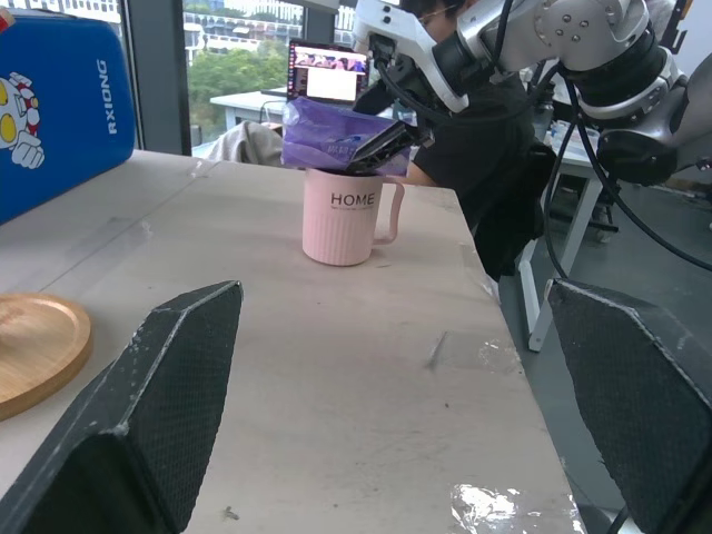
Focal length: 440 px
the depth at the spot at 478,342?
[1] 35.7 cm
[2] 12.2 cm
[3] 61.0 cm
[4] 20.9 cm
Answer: [1] 35.7 cm
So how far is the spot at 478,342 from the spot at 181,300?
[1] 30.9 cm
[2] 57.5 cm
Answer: [1] 30.9 cm
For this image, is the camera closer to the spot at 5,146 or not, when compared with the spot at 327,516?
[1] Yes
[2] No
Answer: [2] No
